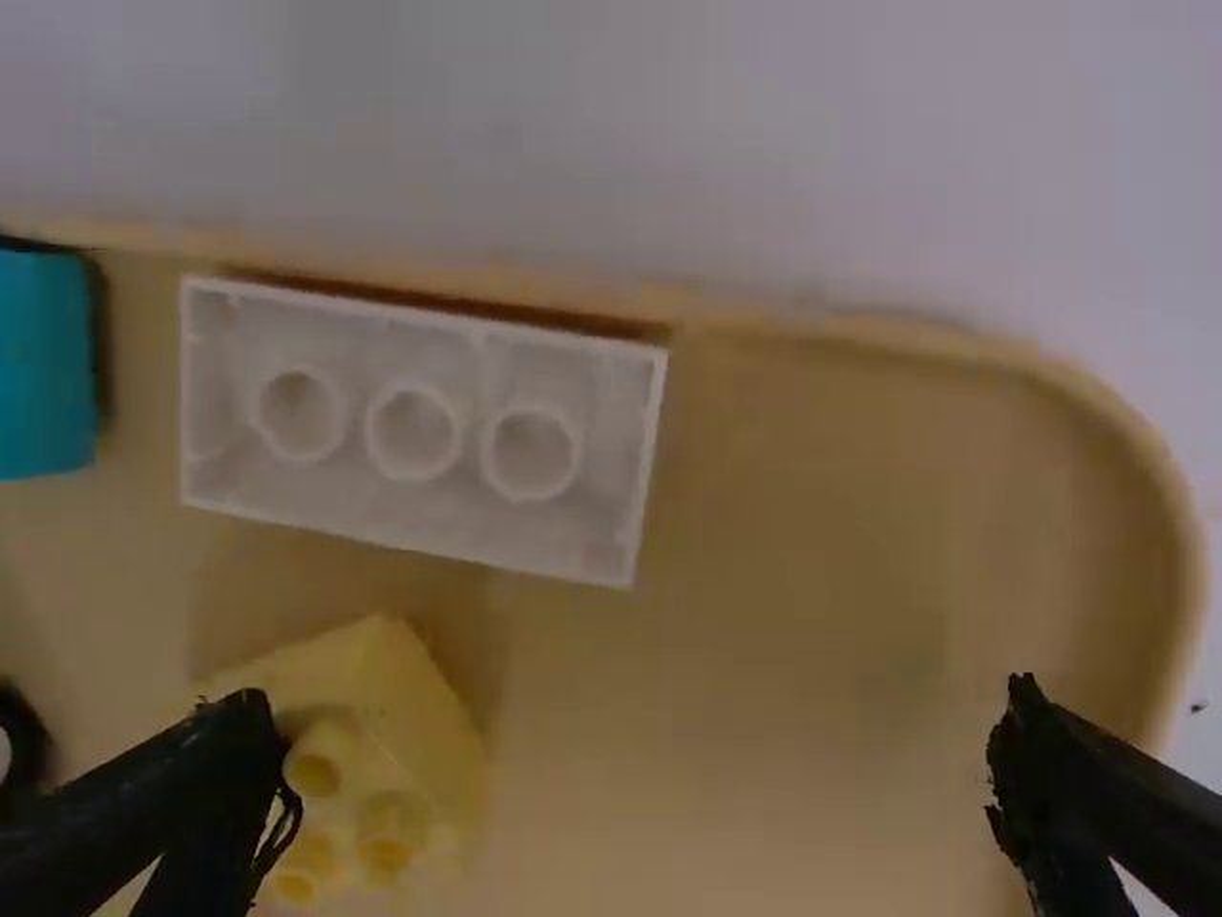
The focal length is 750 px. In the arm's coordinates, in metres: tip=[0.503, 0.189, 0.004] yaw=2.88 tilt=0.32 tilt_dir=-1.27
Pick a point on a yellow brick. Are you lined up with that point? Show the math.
Yellow brick: pixel (413, 776)
Spot straight below the gripper: (652, 670)
Offset right in the image ≈ -0.030 m
Offset up in the image ≈ -0.009 m
Image right, in the arm's axes = (cos(yaw), sin(yaw)) = (cos(2.88), sin(2.88)) = (-0.966, 0.259)
Image up, in the arm's axes = (-sin(yaw), cos(yaw)) = (-0.259, -0.966)
Move = offset right × image right + offset up × image up = -0.030 × (-0.966, 0.259) + (-0.009) × (-0.259, -0.966) = (0.031, 0.001) m
Target = tip + move = (0.503, 0.189) + (0.031, 0.001) = (0.534, 0.190) m
Distance to move = √(0.031² + 0.001²) = 0.031 m
Lined up (within 0.02 m)? 0.031 ≥ 0.02, so no
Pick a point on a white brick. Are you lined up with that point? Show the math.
White brick: pixel (413, 426)
Spot straight below the gripper: (652, 670)
Offset right in the image ≈ -0.030 m
Offset up in the image ≈ 0.039 m
Image right, in the arm's axes = (cos(yaw), sin(yaw)) = (cos(2.88), sin(2.88)) = (-0.966, 0.259)
Image up, in the arm's axes = (-sin(yaw), cos(yaw)) = (-0.259, -0.966)
Move = offset right × image right + offset up × image up = -0.030 × (-0.966, 0.259) + 0.039 × (-0.259, -0.966) = (0.019, -0.045) m
Target = tip + move = (0.503, 0.189) + (0.019, -0.045) = (0.522, 0.144) m
Distance to move = √(0.019² + (-0.045)²) = 0.049 m
Lined up (within 0.02 m)? 0.049 ≥ 0.02, so no
